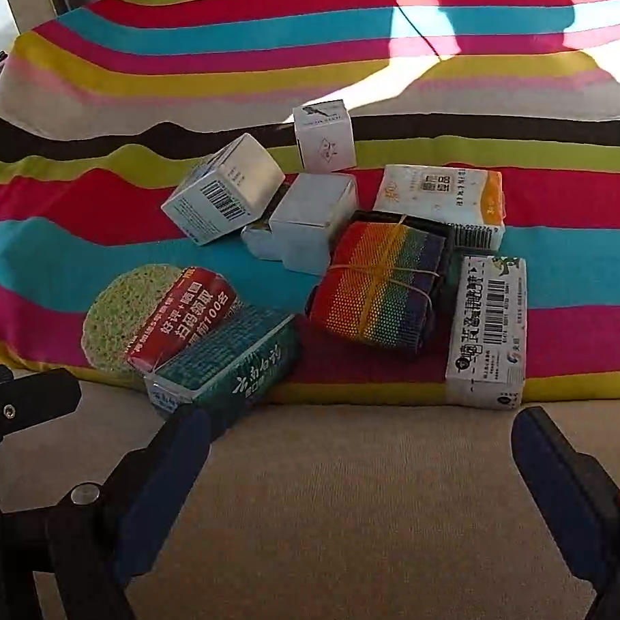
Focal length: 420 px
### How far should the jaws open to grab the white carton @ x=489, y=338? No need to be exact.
3 centimeters

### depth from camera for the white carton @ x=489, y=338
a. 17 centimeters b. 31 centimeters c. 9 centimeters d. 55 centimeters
a

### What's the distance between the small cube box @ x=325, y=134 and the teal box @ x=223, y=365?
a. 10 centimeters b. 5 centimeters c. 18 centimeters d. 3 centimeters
c

